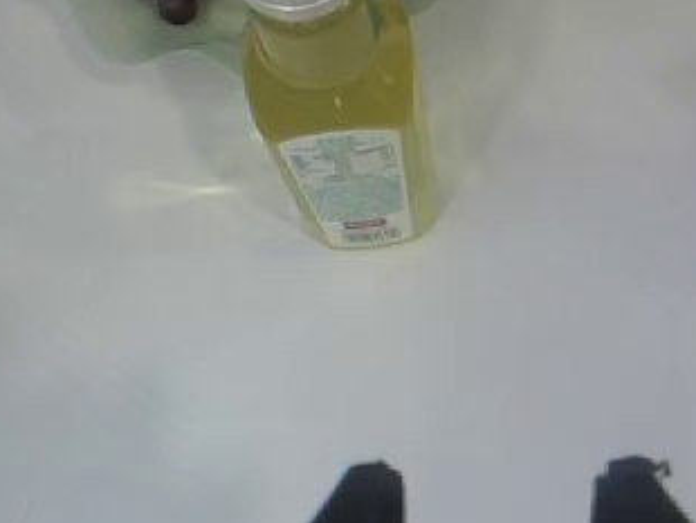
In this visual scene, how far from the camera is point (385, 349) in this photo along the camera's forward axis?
488 millimetres

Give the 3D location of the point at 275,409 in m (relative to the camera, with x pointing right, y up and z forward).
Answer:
(-0.031, -0.064, 0.487)

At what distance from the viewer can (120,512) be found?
482 millimetres

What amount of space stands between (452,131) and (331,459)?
0.529ft

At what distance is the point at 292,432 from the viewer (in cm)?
48.2

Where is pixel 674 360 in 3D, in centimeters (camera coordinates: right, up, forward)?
(14.2, -4.3, 46.8)

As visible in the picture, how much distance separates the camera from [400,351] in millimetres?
487

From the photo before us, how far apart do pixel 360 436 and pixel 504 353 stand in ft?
0.23

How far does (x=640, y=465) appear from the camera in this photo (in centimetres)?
45.6

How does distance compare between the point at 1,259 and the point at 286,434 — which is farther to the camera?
the point at 1,259

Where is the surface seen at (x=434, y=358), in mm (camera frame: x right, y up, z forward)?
(38, -42, 484)

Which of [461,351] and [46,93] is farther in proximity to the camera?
[46,93]

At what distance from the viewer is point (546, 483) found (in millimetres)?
460

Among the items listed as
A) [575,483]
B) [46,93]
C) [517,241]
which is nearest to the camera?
[575,483]

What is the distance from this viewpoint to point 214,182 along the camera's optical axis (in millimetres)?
525

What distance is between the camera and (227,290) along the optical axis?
1.664 ft

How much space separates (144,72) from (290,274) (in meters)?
0.13

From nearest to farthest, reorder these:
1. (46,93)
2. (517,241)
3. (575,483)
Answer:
(575,483), (517,241), (46,93)

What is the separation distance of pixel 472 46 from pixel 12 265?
236 millimetres

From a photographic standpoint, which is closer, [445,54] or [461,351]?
[461,351]

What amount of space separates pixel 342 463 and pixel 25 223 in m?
0.19

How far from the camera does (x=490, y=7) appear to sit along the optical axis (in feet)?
1.76

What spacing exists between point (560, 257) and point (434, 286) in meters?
0.06
